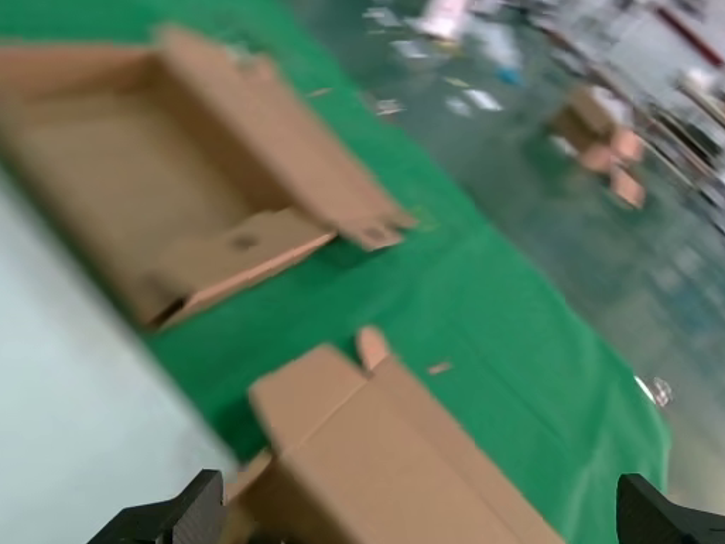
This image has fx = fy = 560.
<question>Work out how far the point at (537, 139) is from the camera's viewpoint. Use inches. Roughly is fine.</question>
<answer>153 inches</answer>
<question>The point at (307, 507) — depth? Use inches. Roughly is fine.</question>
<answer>12 inches</answer>
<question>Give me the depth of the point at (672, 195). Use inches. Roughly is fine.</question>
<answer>200 inches</answer>
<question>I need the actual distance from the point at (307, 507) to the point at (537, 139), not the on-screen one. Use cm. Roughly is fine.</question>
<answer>396 centimeters</answer>
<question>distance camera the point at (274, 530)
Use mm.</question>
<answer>327 millimeters</answer>
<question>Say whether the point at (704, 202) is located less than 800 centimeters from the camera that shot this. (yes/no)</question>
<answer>Yes</answer>
